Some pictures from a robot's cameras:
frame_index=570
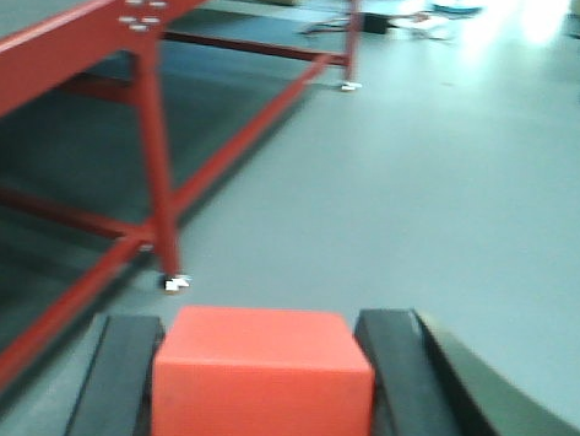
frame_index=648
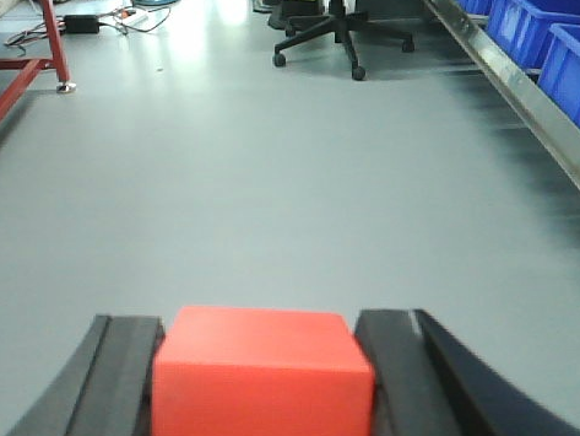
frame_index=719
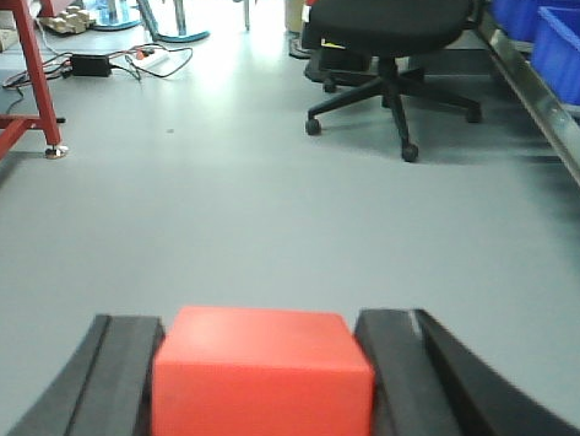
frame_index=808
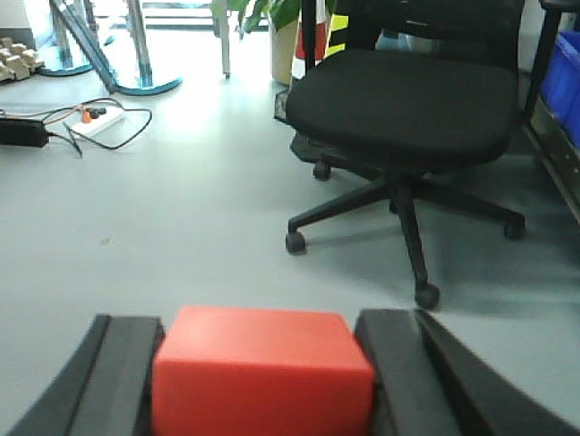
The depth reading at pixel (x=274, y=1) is 7.0 feet.
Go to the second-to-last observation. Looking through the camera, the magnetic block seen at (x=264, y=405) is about 0.3 feet away.
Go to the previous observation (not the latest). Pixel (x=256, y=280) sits 5.1 feet from the camera.
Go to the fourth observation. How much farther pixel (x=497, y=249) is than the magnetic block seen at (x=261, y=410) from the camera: 5.0 feet.
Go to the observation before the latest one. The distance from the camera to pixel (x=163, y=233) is 5.7 feet.
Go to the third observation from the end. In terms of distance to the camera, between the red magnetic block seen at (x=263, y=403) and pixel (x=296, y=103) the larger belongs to pixel (x=296, y=103).
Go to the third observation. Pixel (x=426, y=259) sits 5.4 feet from the camera.
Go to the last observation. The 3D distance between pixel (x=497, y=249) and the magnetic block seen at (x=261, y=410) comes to 5.3 feet.
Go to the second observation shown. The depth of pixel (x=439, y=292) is 5.0 feet.
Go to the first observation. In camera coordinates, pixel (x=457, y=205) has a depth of 6.5 feet.
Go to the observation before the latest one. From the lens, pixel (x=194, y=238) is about 5.6 feet away.
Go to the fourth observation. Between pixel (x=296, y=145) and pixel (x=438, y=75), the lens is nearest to pixel (x=438, y=75).
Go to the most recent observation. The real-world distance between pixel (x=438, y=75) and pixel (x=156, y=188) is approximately 3.0 feet.
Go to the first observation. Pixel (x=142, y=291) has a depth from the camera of 5.2 feet.
